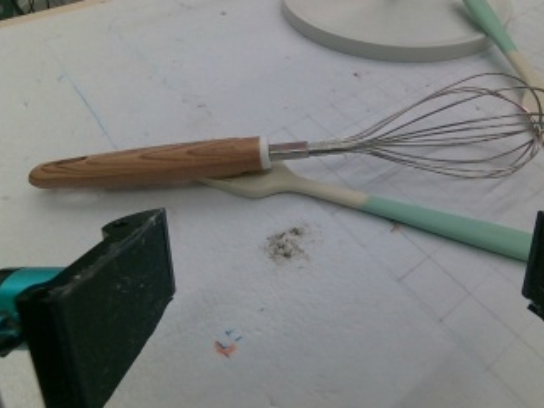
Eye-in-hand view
Question: Seen from behind a backlit sign showing this photo, does the brown wooden handle at (x=225, y=157) appear to the right or left of the mint-green handle at (x=497, y=238)? Format: JSON
Answer: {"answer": "right"}

Question: Pick the item nearer the photo's right edge: the mint-green handle at (x=497, y=238) or the brown wooden handle at (x=225, y=157)? Format: JSON
Answer: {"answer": "the mint-green handle"}

